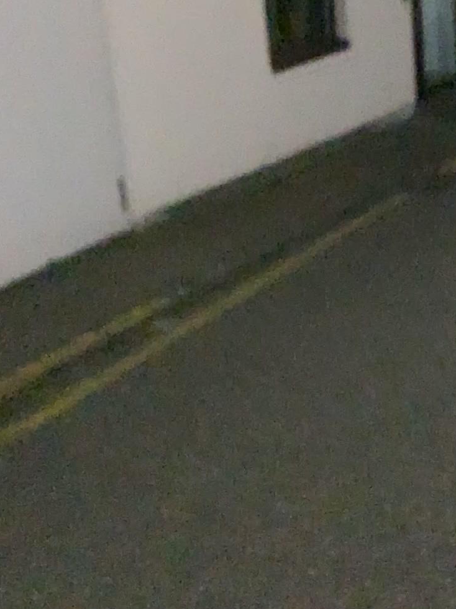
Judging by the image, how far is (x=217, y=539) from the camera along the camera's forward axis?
277cm

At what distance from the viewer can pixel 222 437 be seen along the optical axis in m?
3.34

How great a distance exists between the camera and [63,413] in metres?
3.65

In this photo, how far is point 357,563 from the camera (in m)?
2.58

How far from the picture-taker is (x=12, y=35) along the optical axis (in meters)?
4.71

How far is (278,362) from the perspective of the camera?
3.85 m

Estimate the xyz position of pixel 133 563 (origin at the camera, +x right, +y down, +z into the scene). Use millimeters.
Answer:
(-241, 668, 2726)

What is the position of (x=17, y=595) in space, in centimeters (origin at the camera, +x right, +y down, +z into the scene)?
(-53, 73, 266)

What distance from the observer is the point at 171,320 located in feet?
14.4

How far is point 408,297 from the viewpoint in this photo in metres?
4.30

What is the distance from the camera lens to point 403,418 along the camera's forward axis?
3.28m
